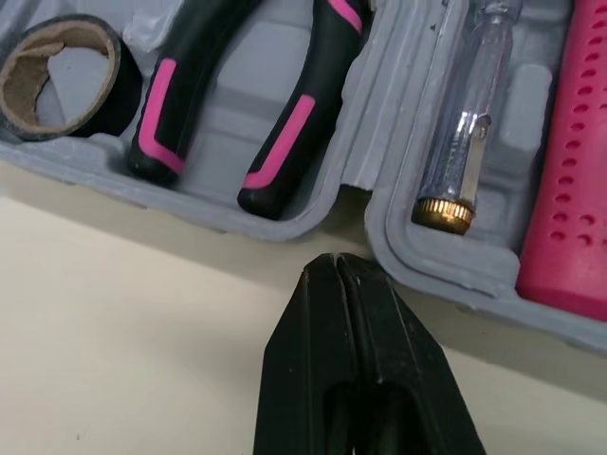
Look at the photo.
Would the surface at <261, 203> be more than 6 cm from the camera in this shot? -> yes
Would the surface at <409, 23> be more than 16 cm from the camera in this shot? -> no
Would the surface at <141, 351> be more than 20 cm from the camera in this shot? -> no
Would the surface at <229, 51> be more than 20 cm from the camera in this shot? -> no
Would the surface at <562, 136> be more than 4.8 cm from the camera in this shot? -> yes
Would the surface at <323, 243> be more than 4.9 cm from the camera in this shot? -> yes
